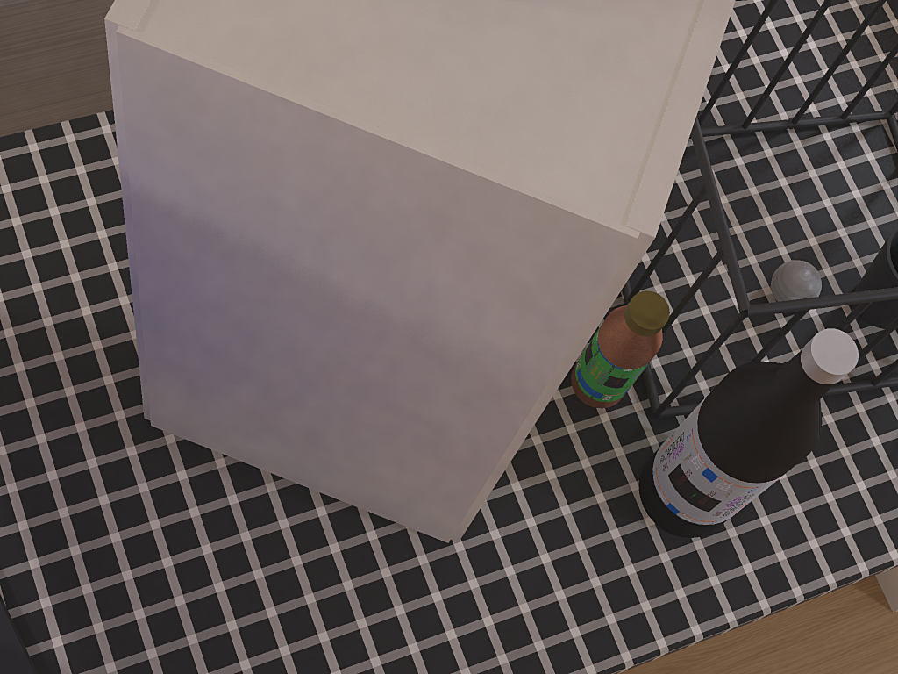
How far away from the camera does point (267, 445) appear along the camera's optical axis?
3.524 feet

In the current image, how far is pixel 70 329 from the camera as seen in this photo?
1.148 meters

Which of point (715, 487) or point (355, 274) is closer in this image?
point (355, 274)

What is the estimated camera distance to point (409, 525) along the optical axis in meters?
1.125

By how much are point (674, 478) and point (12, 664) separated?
1.600 ft

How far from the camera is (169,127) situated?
2.306 ft

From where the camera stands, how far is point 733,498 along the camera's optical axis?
1059mm

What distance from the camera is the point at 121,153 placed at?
2.467ft

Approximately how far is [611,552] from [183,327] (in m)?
0.403

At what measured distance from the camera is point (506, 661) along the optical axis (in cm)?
110.4

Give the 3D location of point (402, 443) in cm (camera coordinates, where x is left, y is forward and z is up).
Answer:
(3.1, 97.3, -6.9)

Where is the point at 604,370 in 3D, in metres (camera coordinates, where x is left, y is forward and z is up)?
(-0.118, 1.127, -0.025)

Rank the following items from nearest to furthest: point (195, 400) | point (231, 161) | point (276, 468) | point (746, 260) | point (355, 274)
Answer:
point (231, 161)
point (355, 274)
point (195, 400)
point (276, 468)
point (746, 260)

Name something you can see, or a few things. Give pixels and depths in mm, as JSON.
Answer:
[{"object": "bottle", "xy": [620, 350], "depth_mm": 1093}]

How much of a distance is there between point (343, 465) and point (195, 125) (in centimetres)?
41.1

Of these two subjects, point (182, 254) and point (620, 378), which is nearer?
point (182, 254)

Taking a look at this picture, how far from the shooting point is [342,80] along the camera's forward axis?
0.652m

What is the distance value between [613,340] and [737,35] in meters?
0.401
